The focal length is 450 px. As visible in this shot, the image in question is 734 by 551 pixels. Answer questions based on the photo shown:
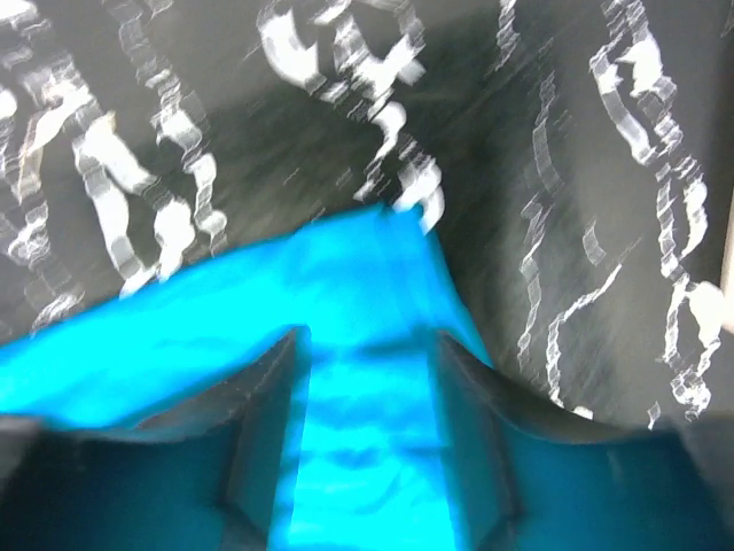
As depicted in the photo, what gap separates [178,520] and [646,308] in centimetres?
18.6

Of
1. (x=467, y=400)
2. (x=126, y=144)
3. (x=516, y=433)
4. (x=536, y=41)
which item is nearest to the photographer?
(x=516, y=433)

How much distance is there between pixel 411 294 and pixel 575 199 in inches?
2.91

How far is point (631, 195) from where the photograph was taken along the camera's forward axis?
0.170m

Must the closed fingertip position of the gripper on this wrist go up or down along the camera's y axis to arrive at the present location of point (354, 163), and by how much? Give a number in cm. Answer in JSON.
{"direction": "up", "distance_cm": 6.5}

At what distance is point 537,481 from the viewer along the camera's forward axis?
2.61 inches

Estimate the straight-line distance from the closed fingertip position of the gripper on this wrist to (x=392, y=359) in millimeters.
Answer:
48

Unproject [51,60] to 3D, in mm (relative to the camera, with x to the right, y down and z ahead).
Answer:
(-126, -86, 174)

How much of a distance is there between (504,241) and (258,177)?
10.2 cm

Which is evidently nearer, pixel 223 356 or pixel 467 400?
pixel 467 400

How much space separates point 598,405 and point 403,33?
0.573 feet

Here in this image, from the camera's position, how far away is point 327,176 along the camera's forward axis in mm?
178

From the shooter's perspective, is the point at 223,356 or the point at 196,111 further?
the point at 223,356

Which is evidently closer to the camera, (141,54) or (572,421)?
(572,421)

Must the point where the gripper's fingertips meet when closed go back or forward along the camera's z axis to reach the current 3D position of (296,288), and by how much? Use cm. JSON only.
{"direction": "forward", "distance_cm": 4.2}

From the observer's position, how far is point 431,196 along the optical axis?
177 mm

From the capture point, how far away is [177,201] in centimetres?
18.8

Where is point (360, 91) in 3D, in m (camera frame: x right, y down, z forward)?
(-0.004, -0.071, 0.167)

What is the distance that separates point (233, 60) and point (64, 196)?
96mm

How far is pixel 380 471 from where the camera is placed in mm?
209

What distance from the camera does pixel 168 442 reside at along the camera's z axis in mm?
60

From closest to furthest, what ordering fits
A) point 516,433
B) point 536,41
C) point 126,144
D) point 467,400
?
point 516,433, point 467,400, point 536,41, point 126,144

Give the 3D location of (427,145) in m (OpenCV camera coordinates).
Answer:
(0.021, -0.052, 0.171)

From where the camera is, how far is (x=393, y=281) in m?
0.188

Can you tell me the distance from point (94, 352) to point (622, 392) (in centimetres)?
24.2

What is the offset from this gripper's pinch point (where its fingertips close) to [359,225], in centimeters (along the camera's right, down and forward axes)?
(-0.3, -4.2, 3.4)

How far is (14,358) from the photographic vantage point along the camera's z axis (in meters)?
0.216
